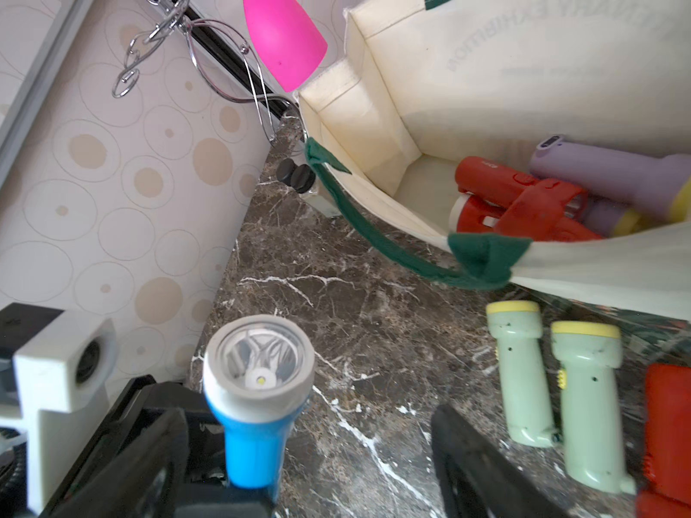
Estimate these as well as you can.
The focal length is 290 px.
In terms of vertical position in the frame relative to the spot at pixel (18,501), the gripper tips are further up.
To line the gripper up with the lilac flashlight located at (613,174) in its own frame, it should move 0.257 meters right and 0.037 meters up.
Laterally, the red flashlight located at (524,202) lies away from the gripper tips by 0.178 meters right.
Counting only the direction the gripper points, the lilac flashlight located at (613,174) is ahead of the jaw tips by 0.189 meters.
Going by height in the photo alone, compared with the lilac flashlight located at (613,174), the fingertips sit lower.
